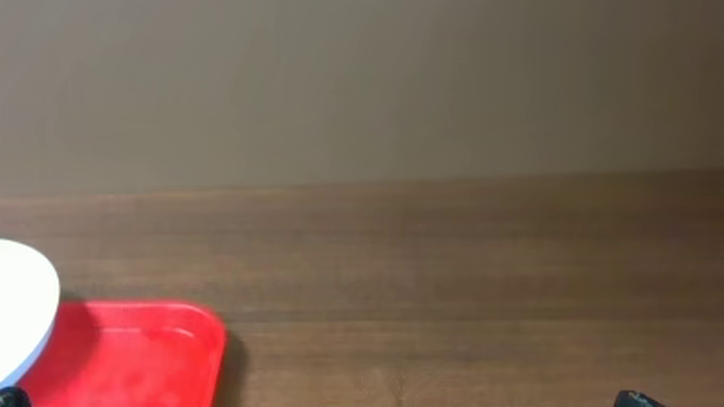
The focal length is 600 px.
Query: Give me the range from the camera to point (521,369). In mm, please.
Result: Point (521,369) sits 374 millimeters from the camera.
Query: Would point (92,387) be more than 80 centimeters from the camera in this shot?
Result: Nope
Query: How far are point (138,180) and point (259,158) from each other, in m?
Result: The Euclidean distance from point (138,180) to point (259,158) measures 0.130 meters.
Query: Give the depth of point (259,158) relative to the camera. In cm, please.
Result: Point (259,158) has a depth from the camera of 61.2 centimeters.
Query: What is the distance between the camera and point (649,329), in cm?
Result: In camera coordinates, point (649,329) has a depth of 41.2 centimeters.
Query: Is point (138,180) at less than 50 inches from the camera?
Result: Yep
